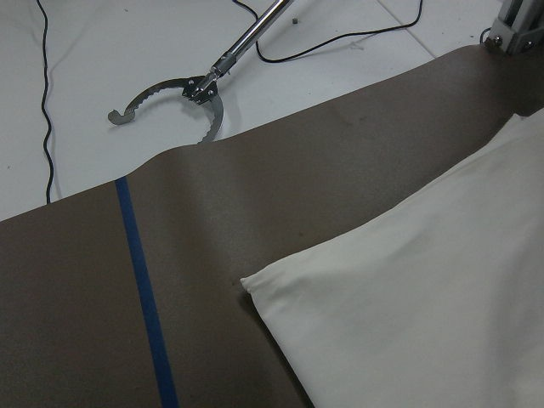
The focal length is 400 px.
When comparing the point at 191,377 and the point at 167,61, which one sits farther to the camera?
the point at 167,61

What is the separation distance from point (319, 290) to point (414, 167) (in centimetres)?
13.1

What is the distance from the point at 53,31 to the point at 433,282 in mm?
712

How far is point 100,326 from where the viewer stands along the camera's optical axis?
0.277 meters

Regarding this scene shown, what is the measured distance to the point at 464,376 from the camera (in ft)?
0.771

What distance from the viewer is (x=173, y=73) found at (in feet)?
1.883

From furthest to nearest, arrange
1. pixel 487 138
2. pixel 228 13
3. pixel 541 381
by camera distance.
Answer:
1. pixel 228 13
2. pixel 487 138
3. pixel 541 381

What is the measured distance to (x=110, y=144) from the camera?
512 mm

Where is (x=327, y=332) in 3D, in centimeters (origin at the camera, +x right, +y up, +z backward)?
(3.5, -8.1, -25.4)

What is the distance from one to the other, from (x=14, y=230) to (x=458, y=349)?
34.7cm

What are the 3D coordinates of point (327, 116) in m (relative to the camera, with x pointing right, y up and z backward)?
(0.050, 0.081, -0.356)

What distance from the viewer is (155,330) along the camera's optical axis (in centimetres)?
27.2

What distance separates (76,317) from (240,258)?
0.404 ft

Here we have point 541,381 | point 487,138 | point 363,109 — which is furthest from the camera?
point 363,109

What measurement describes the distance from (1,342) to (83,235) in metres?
0.092

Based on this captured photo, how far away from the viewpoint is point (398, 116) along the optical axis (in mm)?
347

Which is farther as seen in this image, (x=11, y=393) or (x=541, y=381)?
(x=11, y=393)

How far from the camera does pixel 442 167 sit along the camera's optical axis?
31.6cm

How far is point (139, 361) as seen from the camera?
262 mm

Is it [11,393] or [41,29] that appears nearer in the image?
[11,393]

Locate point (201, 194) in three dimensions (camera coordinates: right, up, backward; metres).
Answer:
(-0.058, 0.010, -0.327)

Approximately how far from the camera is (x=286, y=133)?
1.153 feet

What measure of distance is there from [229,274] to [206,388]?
0.077 meters
